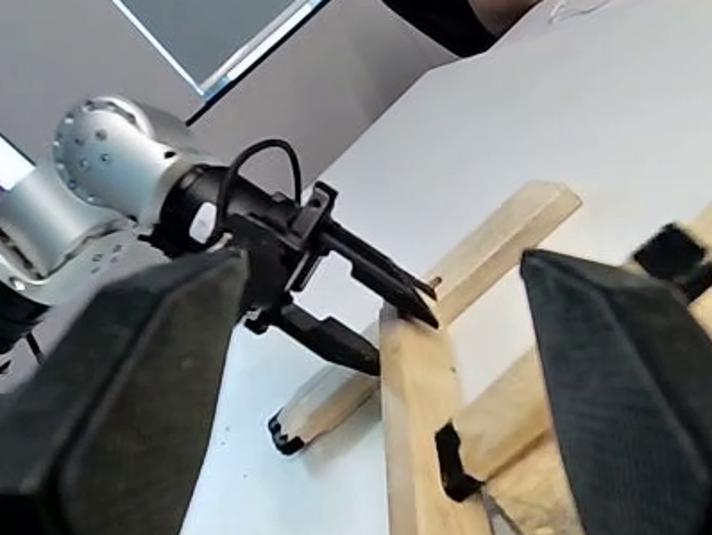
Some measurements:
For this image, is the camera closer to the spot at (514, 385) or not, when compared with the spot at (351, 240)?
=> Yes
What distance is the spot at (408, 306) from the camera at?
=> 0.300 metres
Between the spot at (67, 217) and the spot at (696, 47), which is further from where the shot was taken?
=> The spot at (696, 47)
